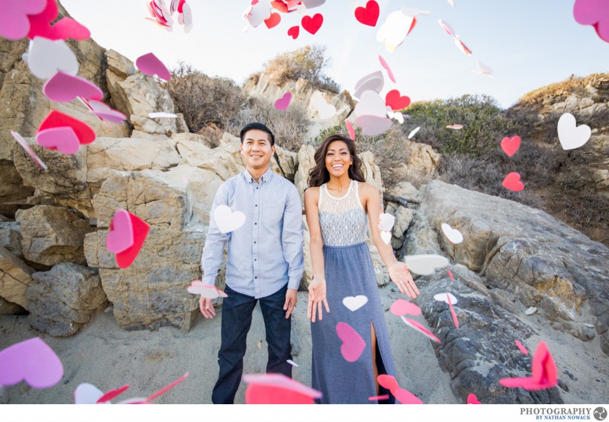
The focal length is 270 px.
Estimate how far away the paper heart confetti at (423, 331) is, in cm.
185.0
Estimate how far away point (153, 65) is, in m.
1.731
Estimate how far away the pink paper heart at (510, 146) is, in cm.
212.7
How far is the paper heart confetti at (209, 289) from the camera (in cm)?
201.8
